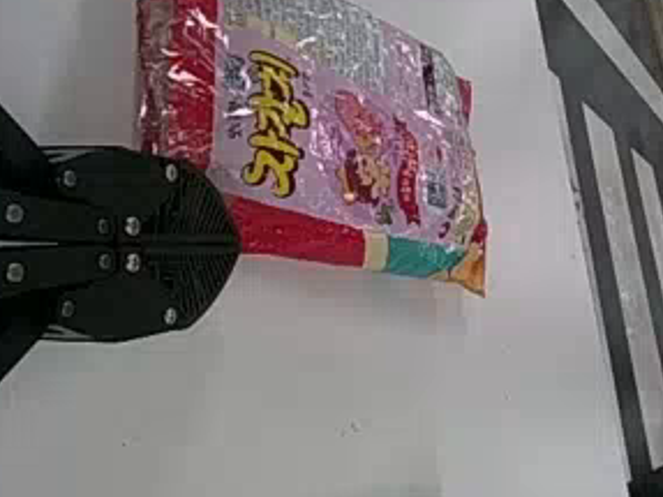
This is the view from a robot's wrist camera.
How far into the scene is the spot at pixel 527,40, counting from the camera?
About 60.4 cm from the camera.
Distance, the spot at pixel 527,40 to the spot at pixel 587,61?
It comes to 345.7 cm.
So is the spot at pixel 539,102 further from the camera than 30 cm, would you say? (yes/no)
Yes.
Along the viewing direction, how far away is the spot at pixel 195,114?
The depth is 21.3 cm.
